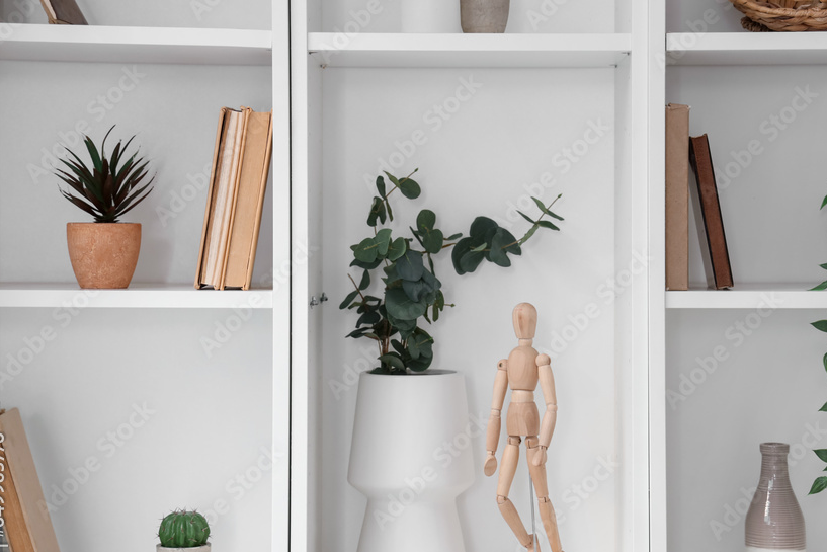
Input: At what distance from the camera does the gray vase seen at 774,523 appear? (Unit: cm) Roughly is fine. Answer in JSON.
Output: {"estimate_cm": 149}
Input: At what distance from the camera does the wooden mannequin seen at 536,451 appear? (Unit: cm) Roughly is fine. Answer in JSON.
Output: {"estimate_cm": 149}
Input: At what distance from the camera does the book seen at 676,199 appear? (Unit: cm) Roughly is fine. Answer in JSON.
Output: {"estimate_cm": 145}
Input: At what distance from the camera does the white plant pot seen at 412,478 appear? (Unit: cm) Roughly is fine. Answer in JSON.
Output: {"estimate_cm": 149}
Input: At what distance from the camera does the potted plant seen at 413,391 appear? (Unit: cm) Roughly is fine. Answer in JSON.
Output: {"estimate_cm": 149}
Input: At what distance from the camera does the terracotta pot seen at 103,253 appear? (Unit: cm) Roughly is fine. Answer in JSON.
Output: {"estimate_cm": 145}
